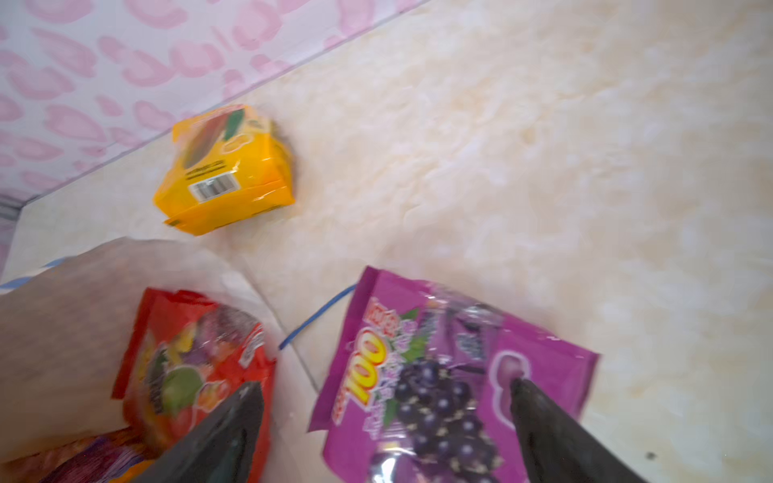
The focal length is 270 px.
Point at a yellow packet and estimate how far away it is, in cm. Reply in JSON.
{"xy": [229, 178], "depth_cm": 28.4}
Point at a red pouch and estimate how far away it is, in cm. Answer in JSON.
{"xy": [194, 353], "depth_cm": 25.2}
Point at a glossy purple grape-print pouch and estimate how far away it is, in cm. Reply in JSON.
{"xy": [412, 409], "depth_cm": 17.4}
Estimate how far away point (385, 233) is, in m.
0.290
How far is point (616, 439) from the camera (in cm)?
19.2
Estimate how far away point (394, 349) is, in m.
0.188
